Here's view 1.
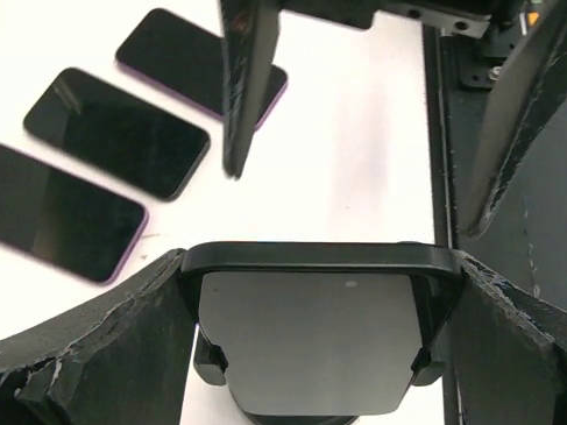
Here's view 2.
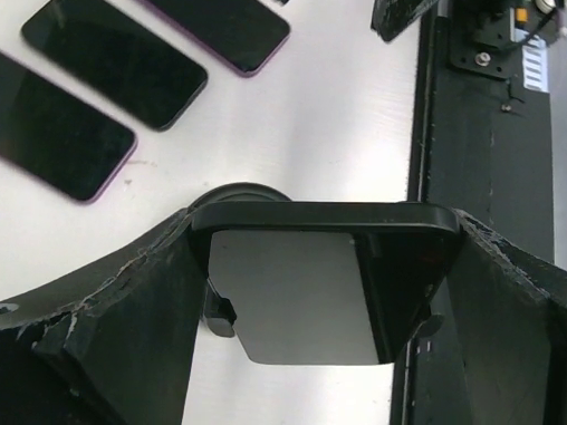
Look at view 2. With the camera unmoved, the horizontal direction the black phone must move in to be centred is right.
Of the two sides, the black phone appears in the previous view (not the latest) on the left.
